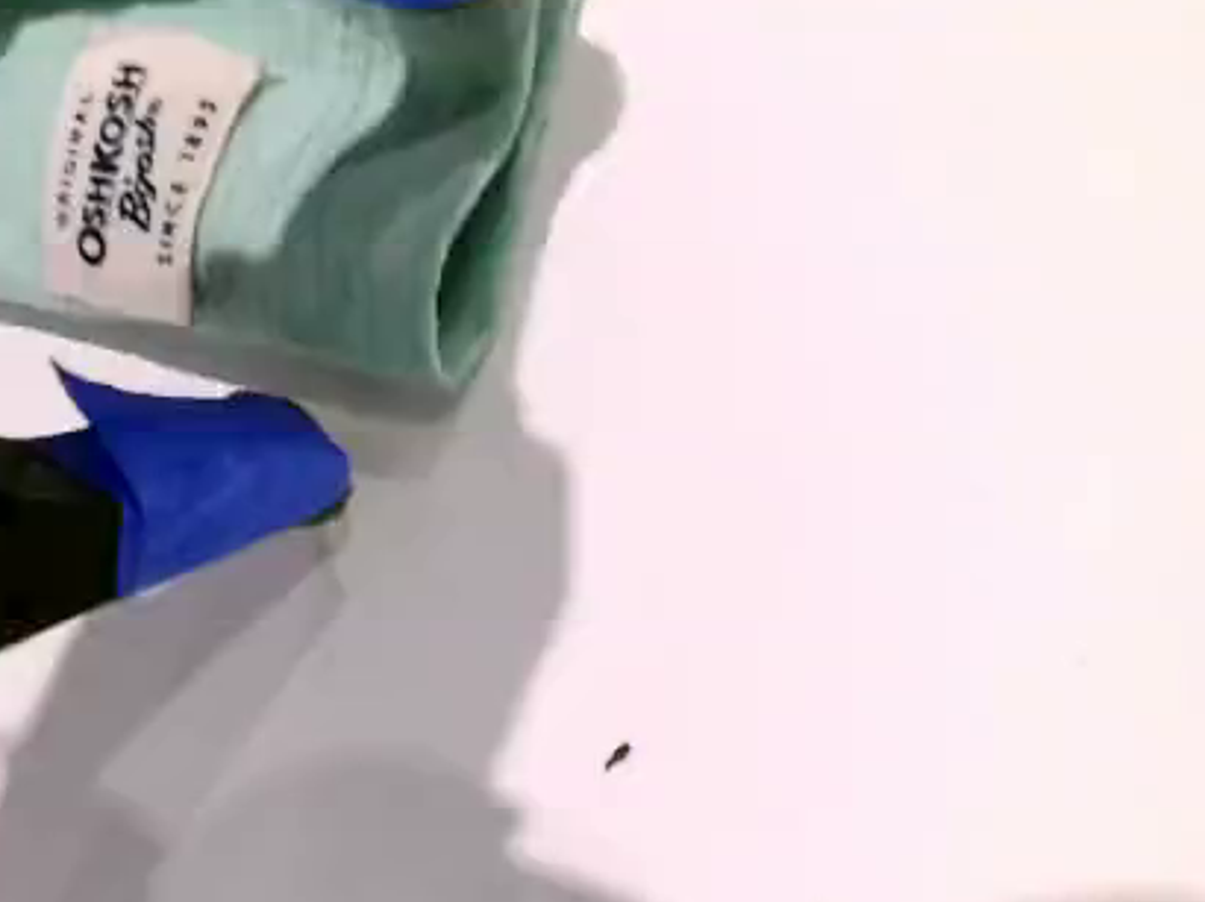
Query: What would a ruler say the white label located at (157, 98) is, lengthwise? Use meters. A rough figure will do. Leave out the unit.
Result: 0.03
